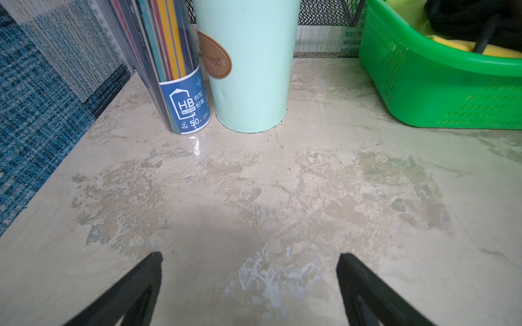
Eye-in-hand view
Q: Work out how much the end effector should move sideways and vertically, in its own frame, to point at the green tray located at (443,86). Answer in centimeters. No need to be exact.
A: 19 cm to the right, then 7 cm up
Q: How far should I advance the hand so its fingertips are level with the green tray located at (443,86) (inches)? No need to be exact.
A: 5 in
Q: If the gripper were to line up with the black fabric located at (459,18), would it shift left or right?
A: right
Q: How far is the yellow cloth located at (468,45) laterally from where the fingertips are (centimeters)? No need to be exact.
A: 19 cm to the right
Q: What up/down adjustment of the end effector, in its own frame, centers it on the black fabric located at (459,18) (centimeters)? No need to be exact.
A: 12 cm up
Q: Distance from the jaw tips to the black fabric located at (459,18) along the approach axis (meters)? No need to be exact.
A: 0.15 m
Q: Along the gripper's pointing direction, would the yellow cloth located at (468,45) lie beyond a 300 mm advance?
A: no
